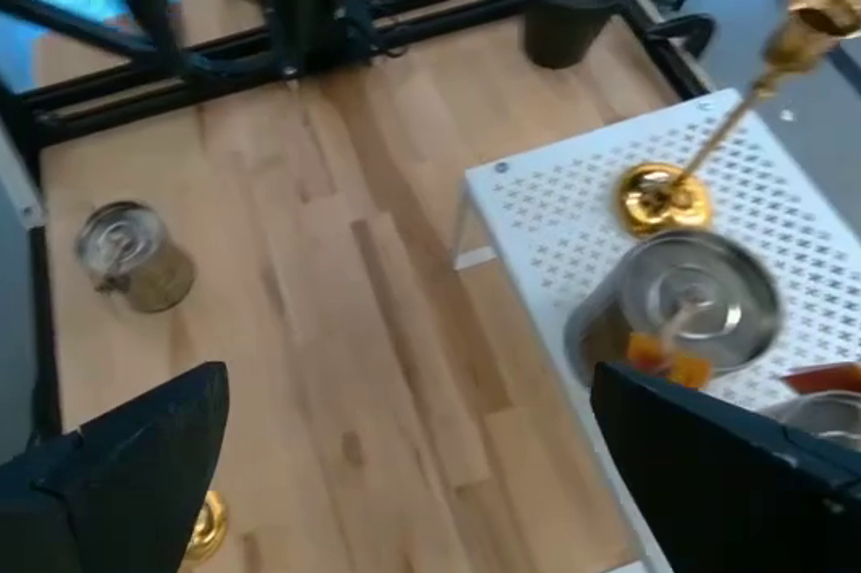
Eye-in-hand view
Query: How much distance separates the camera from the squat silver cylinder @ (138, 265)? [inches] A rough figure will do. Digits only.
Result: 18
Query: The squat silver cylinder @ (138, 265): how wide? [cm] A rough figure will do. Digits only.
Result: 8
